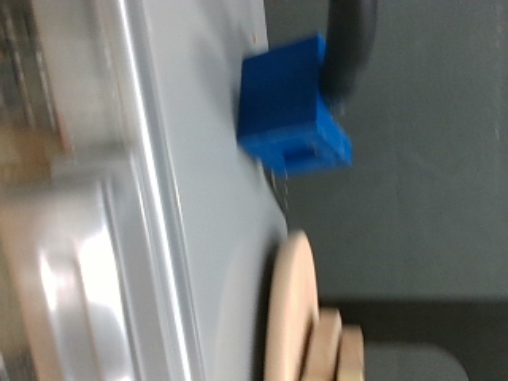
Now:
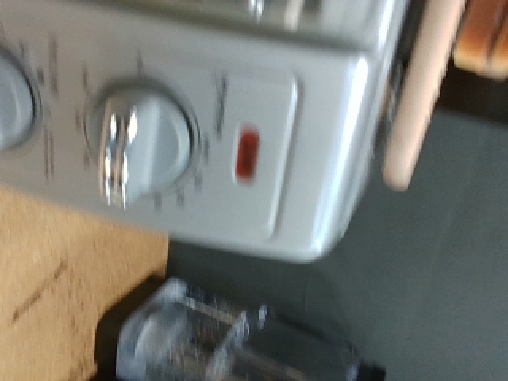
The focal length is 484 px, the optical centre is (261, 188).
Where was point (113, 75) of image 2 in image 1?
out of view
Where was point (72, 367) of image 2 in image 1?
out of view
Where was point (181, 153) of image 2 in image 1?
out of view
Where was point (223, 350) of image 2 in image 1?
out of view
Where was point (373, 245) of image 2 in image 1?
out of view
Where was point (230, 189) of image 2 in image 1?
out of view
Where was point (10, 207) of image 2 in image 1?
out of view
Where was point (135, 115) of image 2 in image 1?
out of view
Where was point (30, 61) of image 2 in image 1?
out of view
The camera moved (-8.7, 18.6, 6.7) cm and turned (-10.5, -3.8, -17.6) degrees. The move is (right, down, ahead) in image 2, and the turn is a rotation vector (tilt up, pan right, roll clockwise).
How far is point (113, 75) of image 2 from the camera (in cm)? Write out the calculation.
In image 1: out of view, so can't triangulate
Depth ~ 17.0 cm
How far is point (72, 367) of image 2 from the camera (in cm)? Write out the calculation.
In image 1: out of view, so can't triangulate
Depth ~ 51.5 cm
